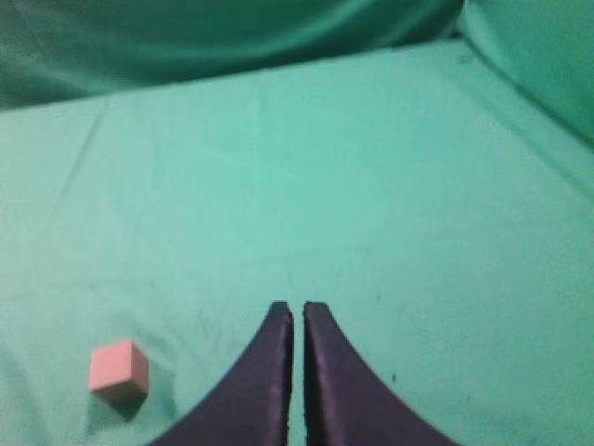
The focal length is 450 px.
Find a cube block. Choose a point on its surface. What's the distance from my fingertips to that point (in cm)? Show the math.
Where the fingertips would meet: at (294, 301), depth: about 12.1 cm
Cube block: at (119, 369), depth: about 31.8 cm
Forward = object depth - fingertip depth = 31.8 - 12.1 = 19.7 cm
Right of the fingertips: about -12.3 cm
Down from the fingertips: about 8.7 cm
Total distance = sqrt(forward^2 + right^2 + down^2) = sqrt(19.7^2 + (-12.3)^2 + 8.7^2) = 24.8 cm
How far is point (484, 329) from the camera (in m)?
0.32
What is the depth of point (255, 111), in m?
0.55
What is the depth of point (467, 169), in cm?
42.5
